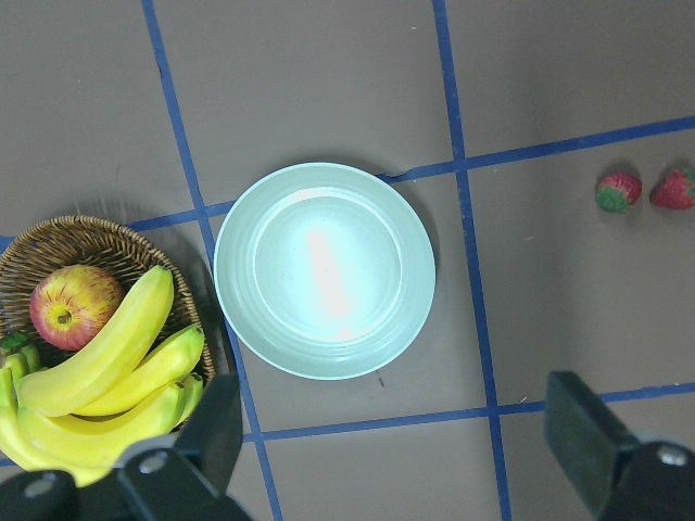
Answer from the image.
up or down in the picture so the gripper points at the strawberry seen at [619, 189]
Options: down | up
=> up
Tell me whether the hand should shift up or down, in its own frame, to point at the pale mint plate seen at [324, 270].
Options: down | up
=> down
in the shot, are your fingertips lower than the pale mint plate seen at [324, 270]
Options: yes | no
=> yes
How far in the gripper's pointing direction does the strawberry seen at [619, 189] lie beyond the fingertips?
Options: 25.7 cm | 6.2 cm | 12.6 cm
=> 25.7 cm
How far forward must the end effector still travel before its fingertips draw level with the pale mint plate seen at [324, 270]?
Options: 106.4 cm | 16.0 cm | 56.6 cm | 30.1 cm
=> 30.1 cm
